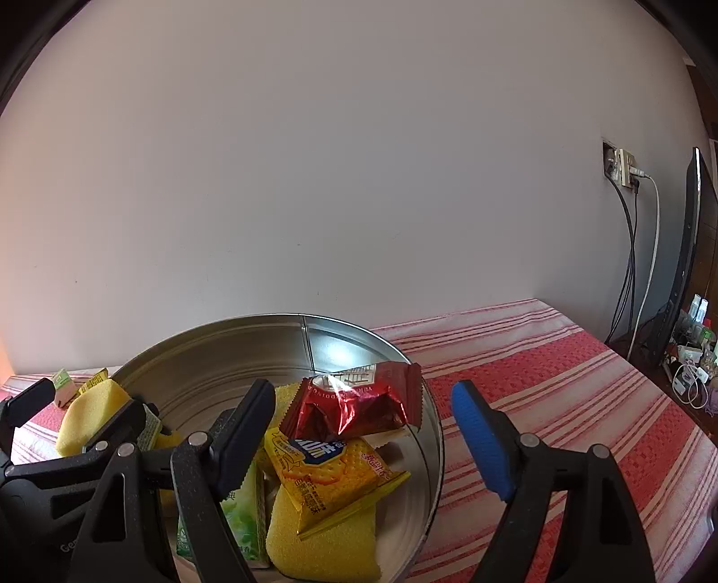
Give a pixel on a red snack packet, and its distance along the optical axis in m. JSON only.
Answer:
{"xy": [354, 408], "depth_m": 0.132}

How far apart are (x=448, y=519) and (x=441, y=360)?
174mm

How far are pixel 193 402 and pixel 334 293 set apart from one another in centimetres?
20.0

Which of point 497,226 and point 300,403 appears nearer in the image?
point 300,403

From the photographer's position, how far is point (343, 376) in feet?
0.48

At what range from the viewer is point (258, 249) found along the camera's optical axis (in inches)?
11.16

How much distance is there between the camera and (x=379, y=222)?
30.0cm

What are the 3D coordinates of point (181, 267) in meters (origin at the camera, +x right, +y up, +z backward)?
(-0.208, 0.048, -0.270)

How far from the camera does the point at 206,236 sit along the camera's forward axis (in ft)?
0.86

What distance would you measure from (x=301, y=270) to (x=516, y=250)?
304 mm

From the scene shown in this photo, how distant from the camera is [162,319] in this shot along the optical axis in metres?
0.29

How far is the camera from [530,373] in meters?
0.24

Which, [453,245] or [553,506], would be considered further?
[453,245]

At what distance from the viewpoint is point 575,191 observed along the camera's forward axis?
333 millimetres

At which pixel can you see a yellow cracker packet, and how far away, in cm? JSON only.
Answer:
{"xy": [327, 475], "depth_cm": 11.6}

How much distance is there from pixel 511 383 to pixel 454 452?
103mm

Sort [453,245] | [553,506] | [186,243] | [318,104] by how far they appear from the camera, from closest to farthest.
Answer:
[553,506] < [318,104] < [186,243] < [453,245]

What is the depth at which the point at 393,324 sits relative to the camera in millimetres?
359

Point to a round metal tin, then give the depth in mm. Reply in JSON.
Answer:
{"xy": [234, 354], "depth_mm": 254}

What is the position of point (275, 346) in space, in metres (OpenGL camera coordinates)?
(-0.083, -0.037, -0.260)
